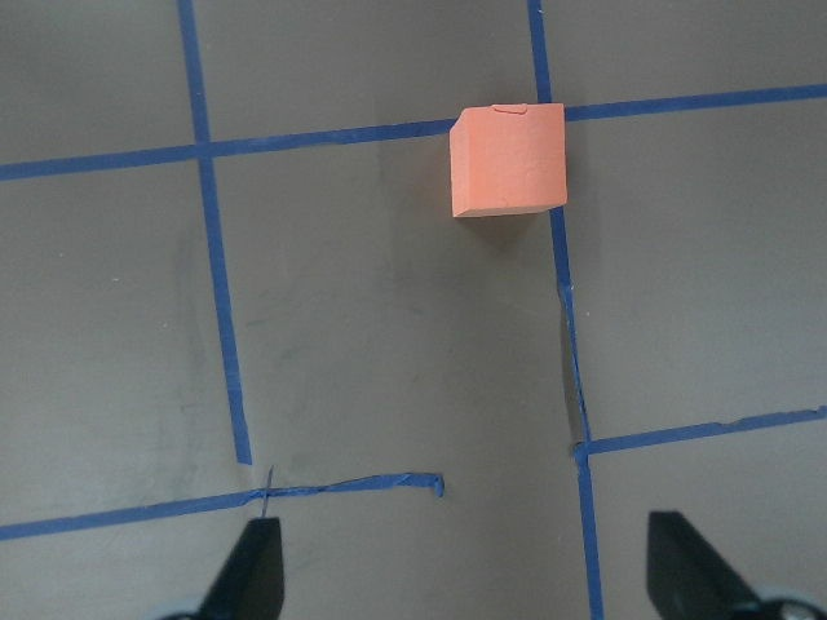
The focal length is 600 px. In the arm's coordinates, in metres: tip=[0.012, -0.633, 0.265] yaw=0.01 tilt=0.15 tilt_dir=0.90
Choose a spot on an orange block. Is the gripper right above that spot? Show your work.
Orange block: pixel (507, 147)
Spot straight below the gripper: (402, 399)
Error right in the picture ≈ 0.062 m
Error up in the picture ≈ 0.157 m
Picture right, in the arm's axes = (cos(yaw), sin(yaw)) = (cos(0.01), sin(0.01)) = (1.000, 0.010)
Picture up, in the arm's axes = (-sin(yaw), cos(yaw)) = (-0.010, 1.000)
Move = error right × picture right + error up × picture up = 0.062 × (1.000, 0.010) + 0.157 × (-0.010, 1.000) = (0.060, 0.158) m
Target = tip + move = (0.012, -0.633) + (0.060, 0.158) = (0.072, -0.475) m
Distance to move = √(0.060² + 0.158²) = 0.169 m
Lined up (within 0.02 m)? 0.169 ≥ 0.02, so no
